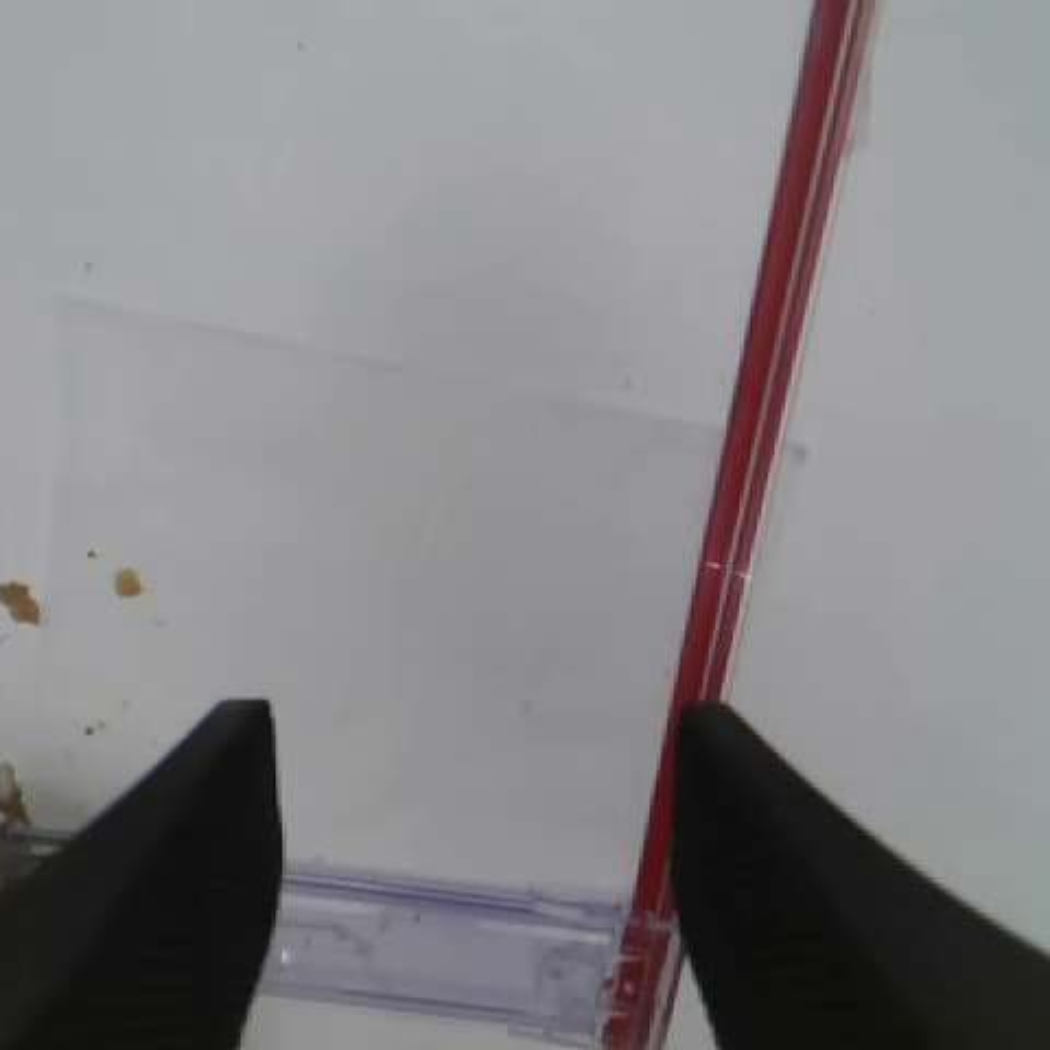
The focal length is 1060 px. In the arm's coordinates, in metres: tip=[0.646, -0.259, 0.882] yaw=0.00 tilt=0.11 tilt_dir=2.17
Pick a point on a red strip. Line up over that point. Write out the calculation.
Red strip: pixel (814, 143)
Going straight down, the gripper lands at: (506, 496)
Offset right in the image ≈ 0.057 m
Offset up in the image ≈ 0.071 m
Image right, in the arm's axes = (cos(yaw), sin(yaw)) = (cos(0.00), sin(0.00)) = (1.000, 0.000)
Image up, in the arm's axes = (-sin(yaw), cos(yaw)) = (0.000, 1.000)
Move = offset right × image right + offset up × image up = 0.057 × (1.000, 0.000) + 0.071 × (0.000, 1.000) = (0.057, 0.071) m
Target = tip + move = (0.646, -0.259) + (0.057, 0.071) = (0.703, -0.188) m
Length of the move = √(0.057² + 0.071²) = 0.091 m
Lined up already (within 0.02 m)? 0.091 ≥ 0.02, so no
